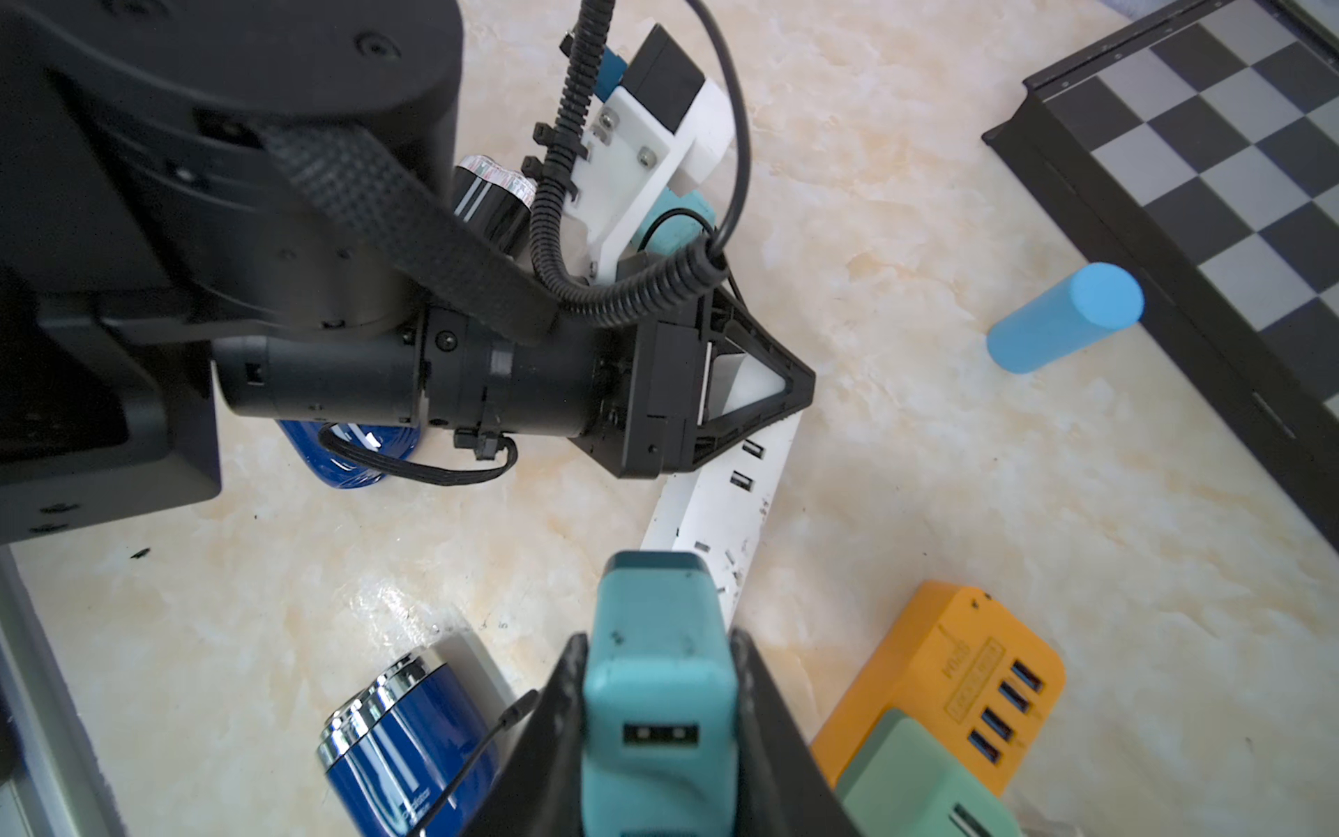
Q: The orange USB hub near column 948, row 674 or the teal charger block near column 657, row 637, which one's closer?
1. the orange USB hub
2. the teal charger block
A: 2
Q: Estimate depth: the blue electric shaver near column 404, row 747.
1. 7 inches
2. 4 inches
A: 1
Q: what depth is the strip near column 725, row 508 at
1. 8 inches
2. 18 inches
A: 1
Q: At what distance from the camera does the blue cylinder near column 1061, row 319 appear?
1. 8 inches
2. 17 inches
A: 1
